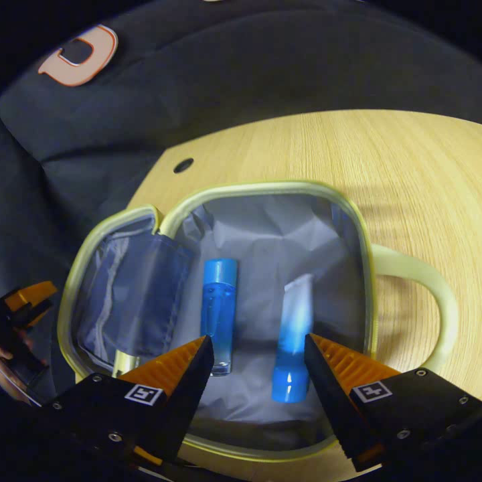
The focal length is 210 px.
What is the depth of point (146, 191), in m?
0.44
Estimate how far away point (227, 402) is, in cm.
17.9
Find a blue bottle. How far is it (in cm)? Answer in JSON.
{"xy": [219, 311], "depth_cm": 21.3}
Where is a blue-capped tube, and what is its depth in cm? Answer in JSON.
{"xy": [292, 341], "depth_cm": 15.9}
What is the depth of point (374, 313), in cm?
12.2
